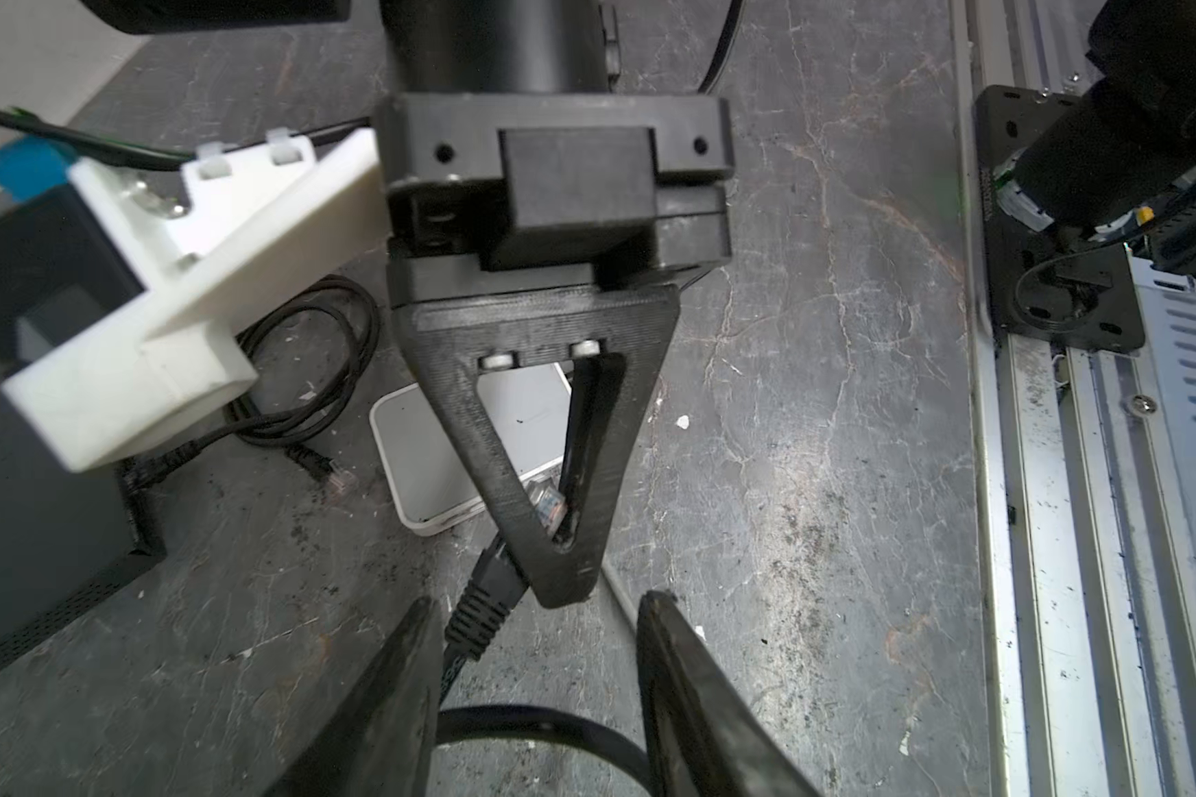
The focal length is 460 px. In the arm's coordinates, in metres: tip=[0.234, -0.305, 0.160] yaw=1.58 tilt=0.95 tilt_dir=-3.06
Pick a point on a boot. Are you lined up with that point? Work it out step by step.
Boot: at (486, 606)
Going straight down, the gripper lands at: (562, 625)
Gap right in the picture ≈ -0.015 m
Gap up in the picture ≈ 0.005 m
Picture right, in the arm's axes = (cos(yaw), sin(yaw)) = (cos(1.58), sin(1.58)) = (-0.009, 1.000)
Picture up, in the arm's axes = (-sin(yaw), cos(yaw)) = (-1.000, -0.009)
Move = gap right · picture right + gap up · picture up = -0.015 · (-0.009, 1.000) + 0.005 · (-1.000, -0.009) = (-0.005, -0.015) m
Target = tip + move = (0.234, -0.305) + (-0.005, -0.015) = (0.229, -0.320) m
Length of the move = √((-0.005)² + (-0.015)²) = 0.016 m
Lined up (within 0.02 m)? 0.016 < 0.02, so yes
